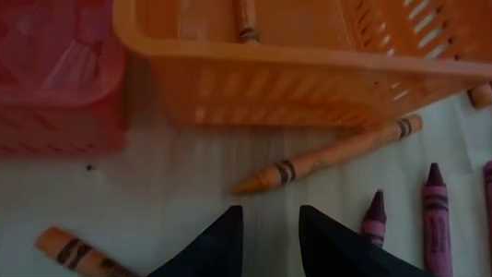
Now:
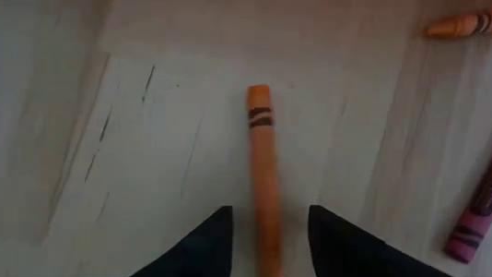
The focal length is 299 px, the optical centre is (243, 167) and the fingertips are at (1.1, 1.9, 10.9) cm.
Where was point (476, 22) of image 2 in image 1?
[280, 175]
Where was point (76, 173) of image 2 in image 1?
out of view
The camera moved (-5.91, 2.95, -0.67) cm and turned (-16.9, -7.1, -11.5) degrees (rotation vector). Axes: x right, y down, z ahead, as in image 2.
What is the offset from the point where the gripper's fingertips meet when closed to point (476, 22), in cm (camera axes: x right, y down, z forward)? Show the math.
Match in image 1: (280, 175)
Lens distortion: small
Corrected for the turn = (280, 175) rotated by (16.9, 7.1, 11.5) degrees = (327, 96)
Shift in x = 327 − 476 = -149 px
Pixels from centre = 327 − 243 = 84 px
Depth = (focal length × move right − pixels from centre × move ahead) ÷ shift = (299 × (-5.91) − 84 × (-0.67)) ÷ (-149) = (-1767.09 − (-56.28)) ÷ (-149) = -1710.81 ÷ (-149) = 11.5 cm
Right of the camera ≈ 9.1 cm
Down from the camera ≈ -5.7 cm
From the fingertips = (right, down, depth) − fingertips = (9.1, -5.7, 11.5) − (1.1, 1.9, 10.9) = (8.0, -7.6, 0.6) cm
Would the fingertips close on that exact spot? no
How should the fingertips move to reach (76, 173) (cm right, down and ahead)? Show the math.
Match in image 1: out of view, so can't triangulate
Depth ≈ 10.3 cm
Right of the camera = (x − centre x) × depth ÷ focal length = (76 − 243) × 10.3 ÷ 299 = -5.8 cm
Down from the camera = (y − centre y) × depth ÷ focal length = (173 − 167) × 10.3 ÷ 299 = 0.2 cm
From the fingertips = (right, down, depth) − fingertips = (-5.8, 0.2, 10.3) − (1.1, 1.9, 10.9) = (-6.9, -1.7, -0.6) cm
Would the fingertips close on that exact spot? no
